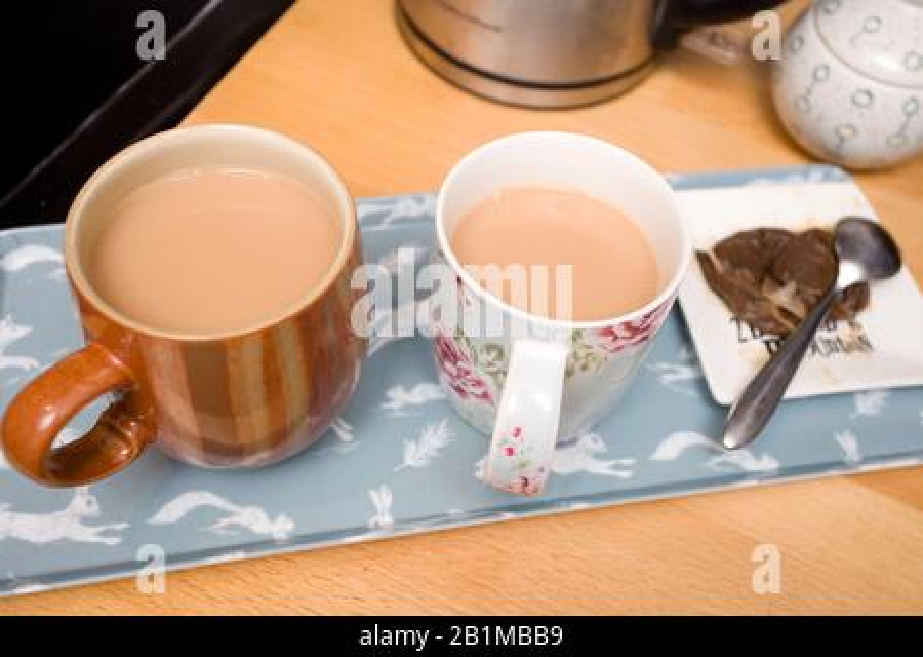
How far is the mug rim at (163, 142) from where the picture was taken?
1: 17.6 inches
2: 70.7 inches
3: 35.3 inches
1
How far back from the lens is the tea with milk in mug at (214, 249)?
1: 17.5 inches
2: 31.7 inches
1
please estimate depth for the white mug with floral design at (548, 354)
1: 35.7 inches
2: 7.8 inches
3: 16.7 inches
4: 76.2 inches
3
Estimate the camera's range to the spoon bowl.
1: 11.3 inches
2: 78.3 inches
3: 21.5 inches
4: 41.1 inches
3
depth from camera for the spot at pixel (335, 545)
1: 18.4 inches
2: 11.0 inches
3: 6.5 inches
1
